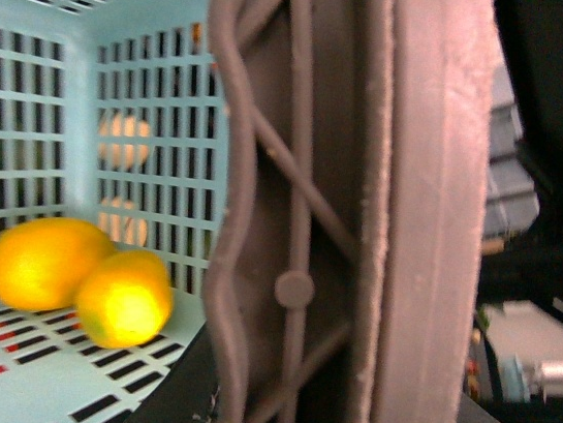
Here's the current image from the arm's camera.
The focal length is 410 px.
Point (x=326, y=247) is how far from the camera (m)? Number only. 0.075
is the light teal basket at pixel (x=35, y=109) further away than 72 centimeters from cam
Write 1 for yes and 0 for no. 0
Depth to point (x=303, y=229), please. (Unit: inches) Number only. 2.8
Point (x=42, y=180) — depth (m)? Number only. 0.313
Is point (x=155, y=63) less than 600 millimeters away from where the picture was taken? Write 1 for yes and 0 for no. 1
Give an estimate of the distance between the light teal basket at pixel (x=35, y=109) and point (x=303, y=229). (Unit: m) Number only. 0.312
